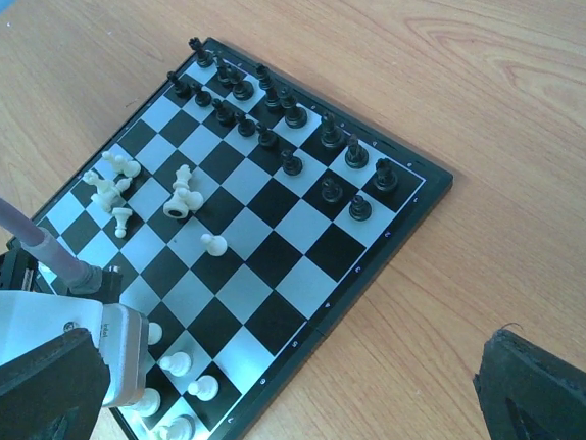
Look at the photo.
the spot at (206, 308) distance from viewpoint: 29 centimeters
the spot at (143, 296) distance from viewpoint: 31 centimeters
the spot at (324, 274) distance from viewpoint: 28 centimeters
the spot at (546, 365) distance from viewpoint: 7 centimeters
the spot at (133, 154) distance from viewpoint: 37 centimeters
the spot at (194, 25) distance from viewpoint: 44 centimeters
